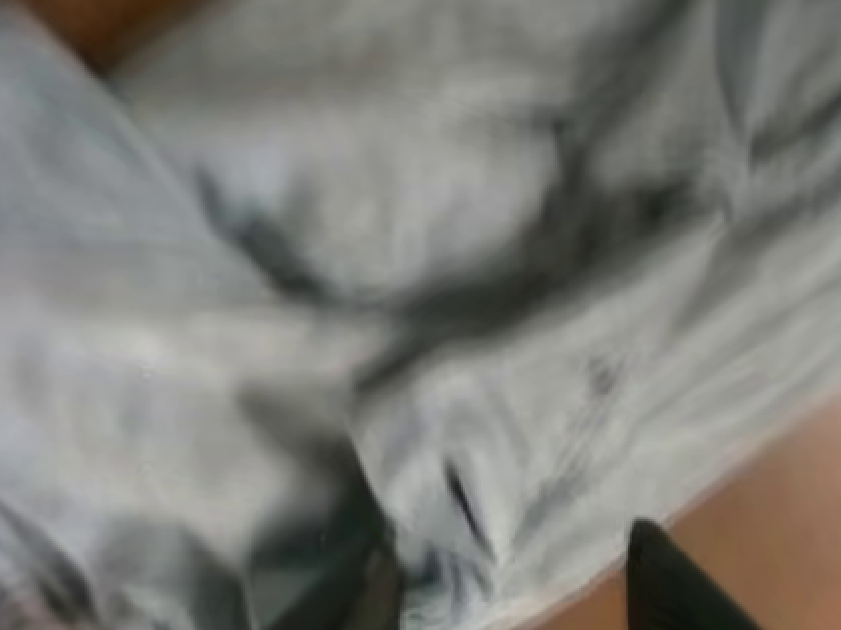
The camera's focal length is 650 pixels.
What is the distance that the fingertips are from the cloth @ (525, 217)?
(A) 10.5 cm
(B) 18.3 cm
(A) 10.5 cm

